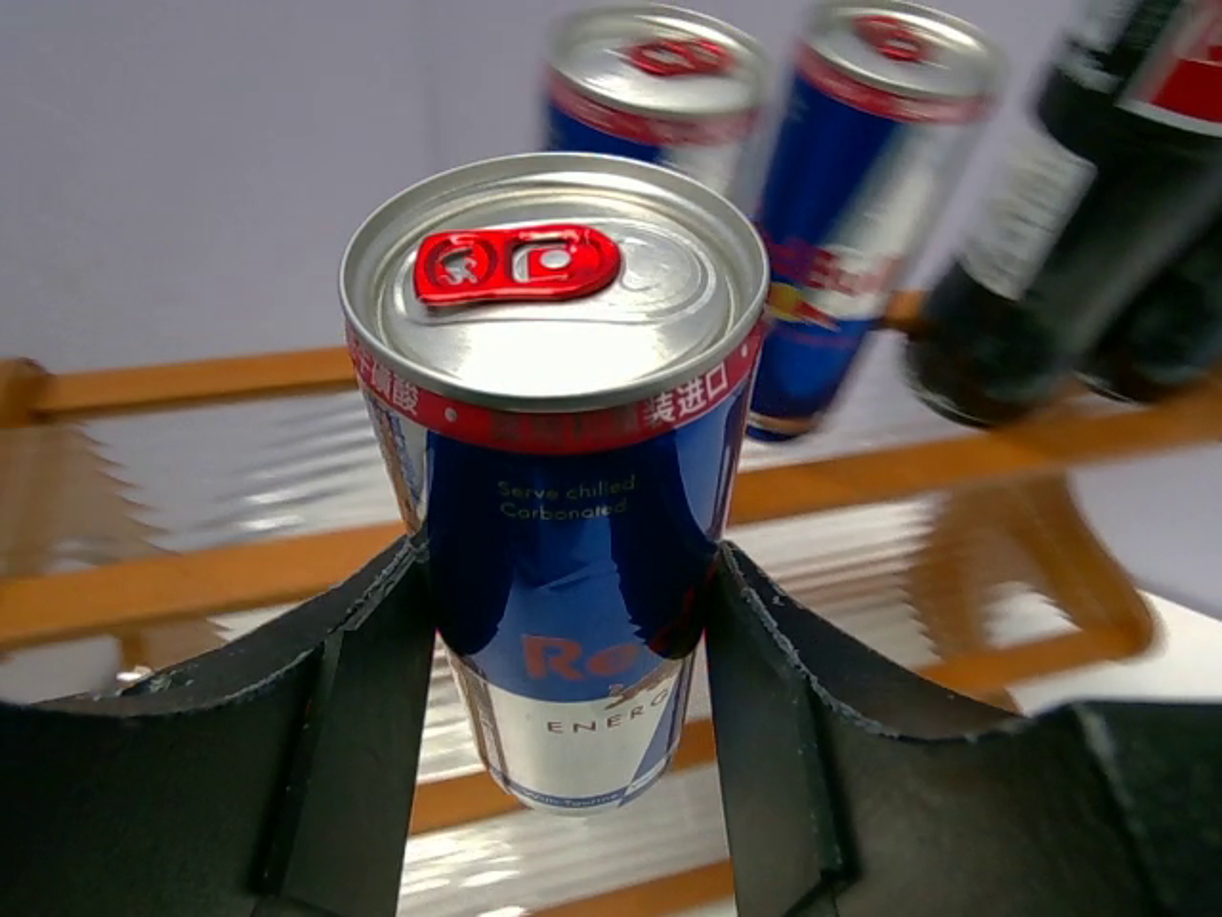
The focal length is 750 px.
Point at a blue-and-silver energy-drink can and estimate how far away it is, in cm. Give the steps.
Pixel: (655, 85)
Endpoints: (549, 62), (758, 115)
Size in pixels = sqrt((758 - 549)^2 + (115 - 62)^2) = 216 px
Physical size: about 4.7 cm
Distance = focal length * physical size / size in pixels = 750 * 4.7 / 216 = 16.3 cm
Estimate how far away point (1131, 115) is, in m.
0.20
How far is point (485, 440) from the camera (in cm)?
7.8
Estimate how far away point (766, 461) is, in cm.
27.0
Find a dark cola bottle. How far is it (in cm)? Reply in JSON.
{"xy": [1110, 186], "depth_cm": 21.2}
